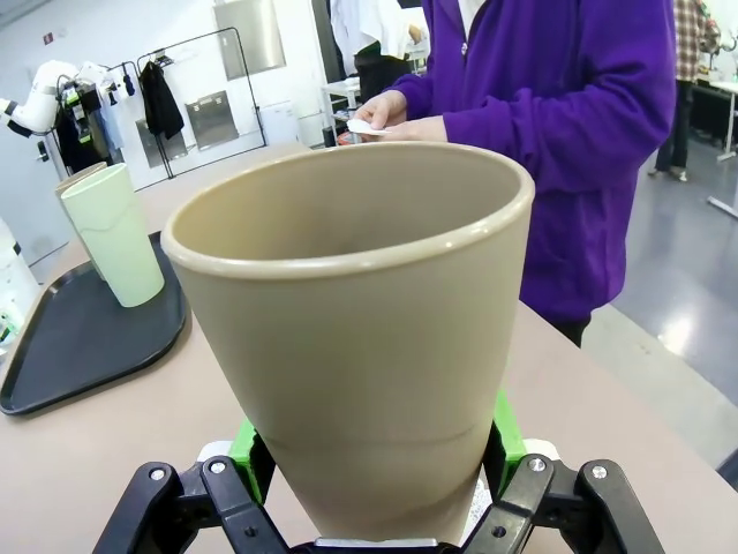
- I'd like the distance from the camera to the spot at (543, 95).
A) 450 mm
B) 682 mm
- A
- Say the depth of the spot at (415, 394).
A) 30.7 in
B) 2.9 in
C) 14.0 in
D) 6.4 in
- B
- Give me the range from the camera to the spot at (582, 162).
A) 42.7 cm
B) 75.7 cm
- A
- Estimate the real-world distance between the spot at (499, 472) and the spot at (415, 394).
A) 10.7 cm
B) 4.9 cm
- B
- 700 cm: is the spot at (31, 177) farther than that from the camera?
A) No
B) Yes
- A
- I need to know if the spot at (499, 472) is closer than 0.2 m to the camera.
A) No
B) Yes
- B
